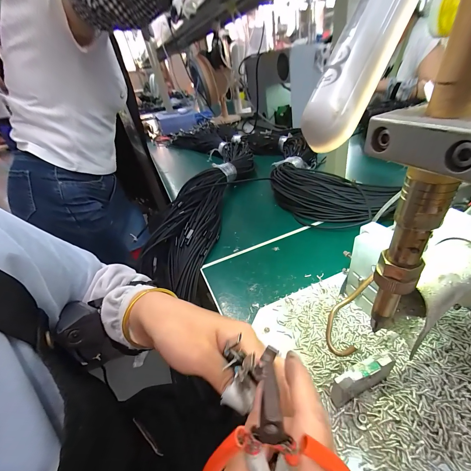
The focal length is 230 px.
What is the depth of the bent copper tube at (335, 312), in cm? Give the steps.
Opposite edges: (370, 274), (349, 355)
Actual size ≈ 5.9 cm
Size in the image = √((370 − 349)² + (355 − 274)²) = 84 px
Distance from the camera = focal length × actual size ÷ size in the image = 230 × 5.9 ÷ 84 = 16.2 cm
